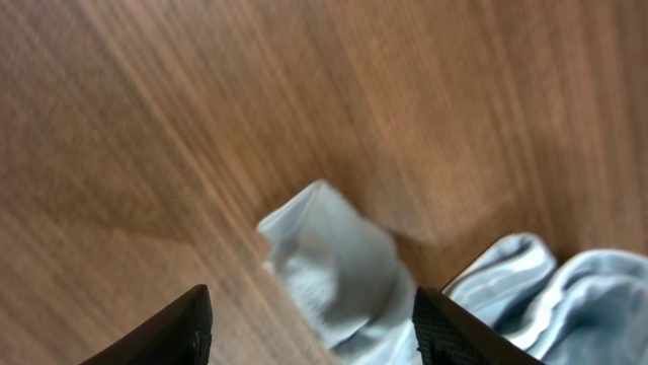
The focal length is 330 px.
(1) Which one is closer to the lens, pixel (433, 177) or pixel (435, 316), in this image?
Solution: pixel (435, 316)
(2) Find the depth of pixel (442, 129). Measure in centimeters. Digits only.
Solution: 11.7
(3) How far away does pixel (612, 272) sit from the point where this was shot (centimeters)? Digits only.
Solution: 12.5
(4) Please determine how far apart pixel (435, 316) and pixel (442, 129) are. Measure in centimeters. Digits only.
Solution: 6.5
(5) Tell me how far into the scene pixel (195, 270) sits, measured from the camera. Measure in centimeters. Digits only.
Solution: 11.6
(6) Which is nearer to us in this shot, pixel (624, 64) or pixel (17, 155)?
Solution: pixel (17, 155)
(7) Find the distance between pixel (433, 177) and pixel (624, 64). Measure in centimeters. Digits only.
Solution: 8.3
